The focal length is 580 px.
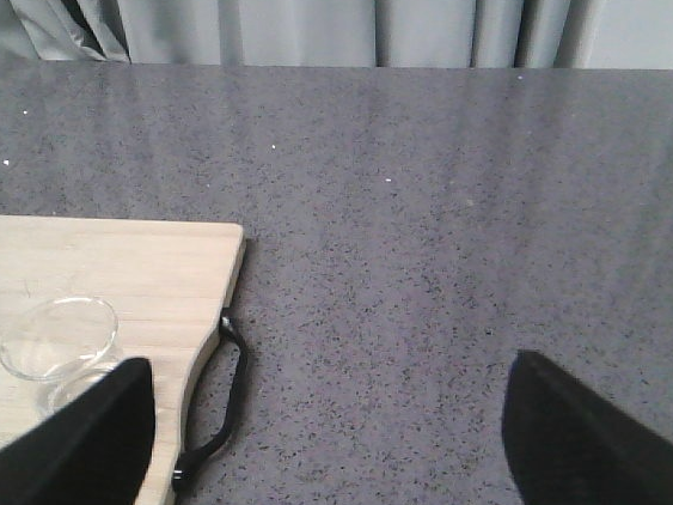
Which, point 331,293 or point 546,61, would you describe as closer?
point 331,293

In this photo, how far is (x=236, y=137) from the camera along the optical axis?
1.839ft

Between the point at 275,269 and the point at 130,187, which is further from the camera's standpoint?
the point at 130,187

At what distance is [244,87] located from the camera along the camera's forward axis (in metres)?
0.642

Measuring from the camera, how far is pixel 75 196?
19.03 inches

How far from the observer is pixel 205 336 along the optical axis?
0.342m

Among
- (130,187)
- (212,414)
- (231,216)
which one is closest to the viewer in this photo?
(212,414)

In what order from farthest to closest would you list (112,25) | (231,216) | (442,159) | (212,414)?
(112,25) > (442,159) > (231,216) > (212,414)

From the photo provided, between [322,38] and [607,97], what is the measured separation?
31.9cm

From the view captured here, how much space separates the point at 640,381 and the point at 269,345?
0.217 meters

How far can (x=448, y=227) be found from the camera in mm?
450

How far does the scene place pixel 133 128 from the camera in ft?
1.874

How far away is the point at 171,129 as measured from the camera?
571 millimetres

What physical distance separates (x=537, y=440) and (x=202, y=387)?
263 mm

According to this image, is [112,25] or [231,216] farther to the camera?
[112,25]

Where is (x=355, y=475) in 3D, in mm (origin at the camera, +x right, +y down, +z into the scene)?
(10, 111, 296)

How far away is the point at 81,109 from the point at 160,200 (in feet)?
0.657

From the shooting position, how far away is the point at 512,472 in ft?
0.375

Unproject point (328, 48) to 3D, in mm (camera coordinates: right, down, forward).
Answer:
(-10, -238, 678)

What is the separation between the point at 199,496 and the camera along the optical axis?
288 mm

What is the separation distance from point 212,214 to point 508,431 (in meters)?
0.379

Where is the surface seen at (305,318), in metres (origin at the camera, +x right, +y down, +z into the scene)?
(-0.020, 0.043, 0.378)

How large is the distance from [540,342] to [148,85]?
50.1cm
